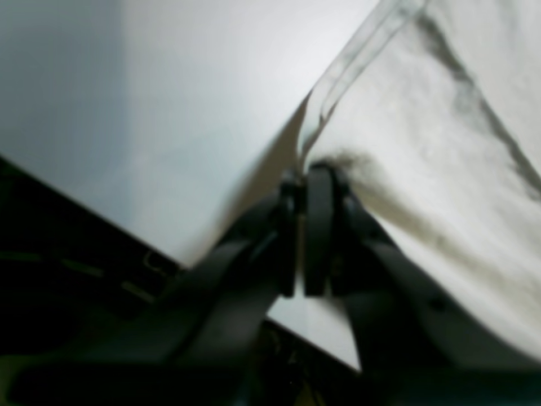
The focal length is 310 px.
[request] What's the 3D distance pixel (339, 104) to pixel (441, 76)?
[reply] 6.0 cm.
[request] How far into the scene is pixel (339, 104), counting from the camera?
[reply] 15.4 cm.
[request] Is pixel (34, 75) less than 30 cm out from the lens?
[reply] Yes.
